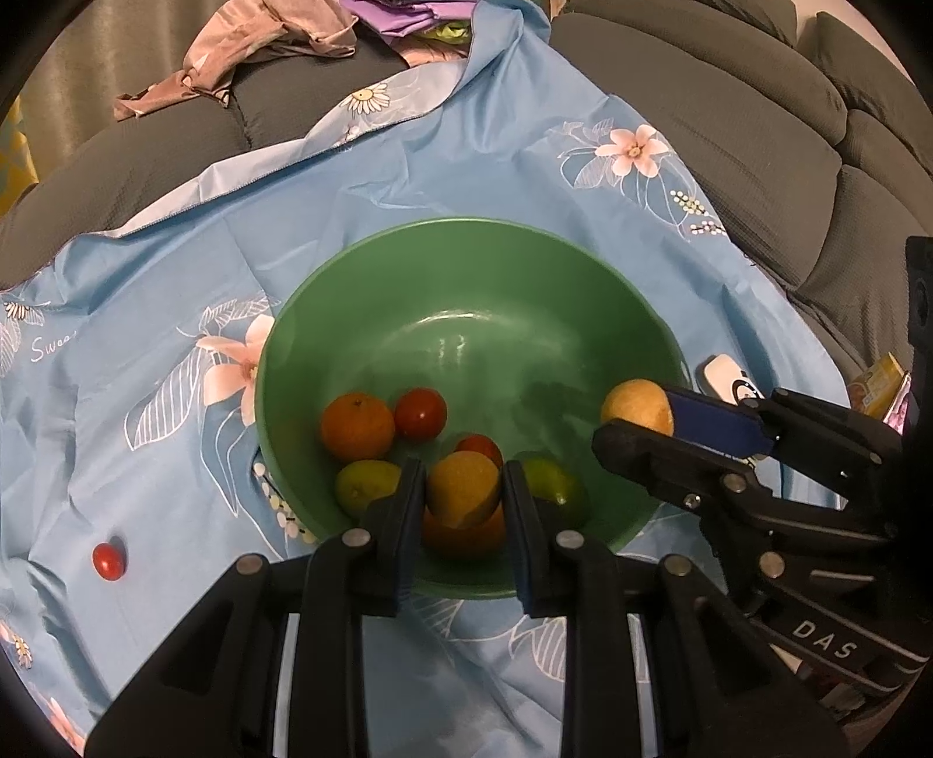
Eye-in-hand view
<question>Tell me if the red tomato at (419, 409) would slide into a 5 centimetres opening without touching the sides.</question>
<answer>yes</answer>
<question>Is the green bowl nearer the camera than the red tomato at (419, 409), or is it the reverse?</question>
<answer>the red tomato</answer>
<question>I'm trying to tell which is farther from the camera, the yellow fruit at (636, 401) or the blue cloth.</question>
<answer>the blue cloth</answer>
